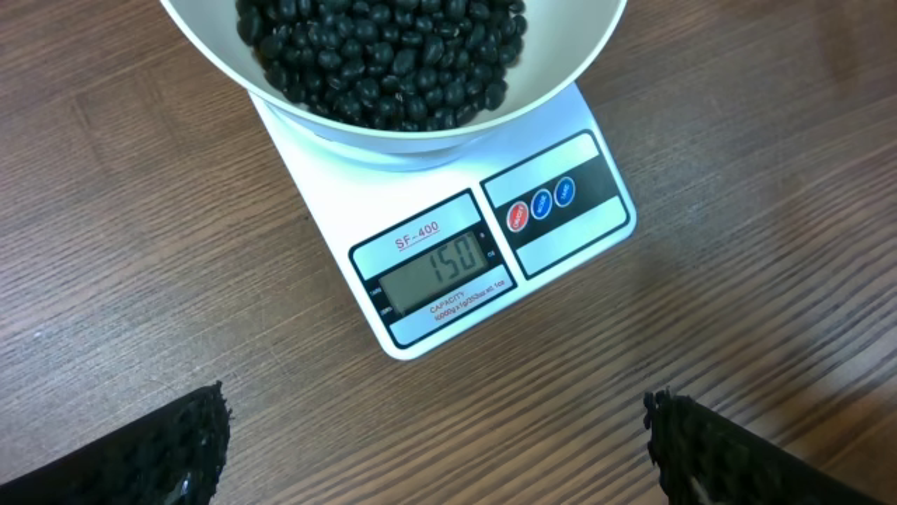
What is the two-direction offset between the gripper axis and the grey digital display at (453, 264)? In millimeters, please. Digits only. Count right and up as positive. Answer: (+2, -32)
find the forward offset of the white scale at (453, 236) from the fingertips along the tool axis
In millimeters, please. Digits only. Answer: 135
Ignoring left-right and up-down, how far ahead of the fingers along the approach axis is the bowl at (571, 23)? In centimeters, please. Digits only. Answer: 13.7
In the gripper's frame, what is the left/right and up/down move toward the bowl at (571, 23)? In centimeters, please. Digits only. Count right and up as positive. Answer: (+5.0, +7.5)
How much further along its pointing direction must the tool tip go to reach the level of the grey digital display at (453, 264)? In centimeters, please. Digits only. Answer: 12.9
